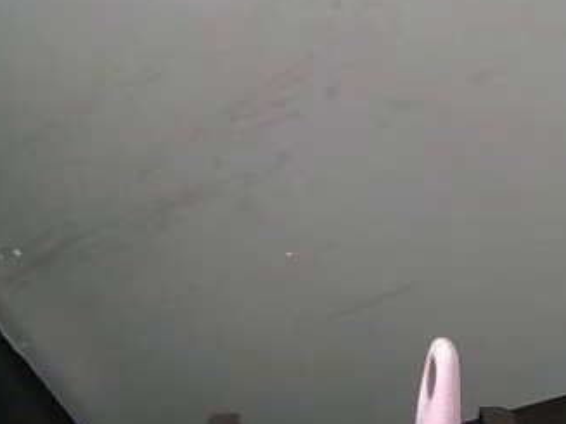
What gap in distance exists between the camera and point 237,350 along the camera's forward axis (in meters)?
0.837

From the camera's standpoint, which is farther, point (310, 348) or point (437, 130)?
point (310, 348)

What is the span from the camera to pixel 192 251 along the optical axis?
79.3cm

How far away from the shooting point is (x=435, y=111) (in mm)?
652

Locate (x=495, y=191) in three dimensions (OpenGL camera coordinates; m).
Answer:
(0.213, 0.021, -0.671)

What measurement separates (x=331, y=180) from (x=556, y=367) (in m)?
0.323

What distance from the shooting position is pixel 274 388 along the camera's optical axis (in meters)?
0.848

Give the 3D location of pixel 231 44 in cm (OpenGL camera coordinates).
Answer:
(-5.1, 16.7, -67.5)

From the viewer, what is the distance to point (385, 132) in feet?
2.210

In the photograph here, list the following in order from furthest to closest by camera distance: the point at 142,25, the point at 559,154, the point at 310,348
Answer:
the point at 310,348
the point at 142,25
the point at 559,154

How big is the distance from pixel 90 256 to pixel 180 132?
0.696 ft

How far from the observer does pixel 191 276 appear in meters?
0.808

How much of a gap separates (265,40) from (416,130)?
172mm

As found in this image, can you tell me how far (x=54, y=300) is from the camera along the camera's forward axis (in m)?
0.880

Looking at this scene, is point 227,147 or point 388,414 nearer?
point 227,147

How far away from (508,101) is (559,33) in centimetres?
7.6

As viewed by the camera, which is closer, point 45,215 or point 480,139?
point 480,139

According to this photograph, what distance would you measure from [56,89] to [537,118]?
50.3 cm

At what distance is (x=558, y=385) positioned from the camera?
0.748 metres

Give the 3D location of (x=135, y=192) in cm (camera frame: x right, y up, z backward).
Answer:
(-16.5, 2.2, -77.8)

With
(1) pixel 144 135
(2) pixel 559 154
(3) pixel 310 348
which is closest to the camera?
(2) pixel 559 154

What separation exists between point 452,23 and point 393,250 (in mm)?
245

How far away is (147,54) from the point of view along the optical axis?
2.304ft
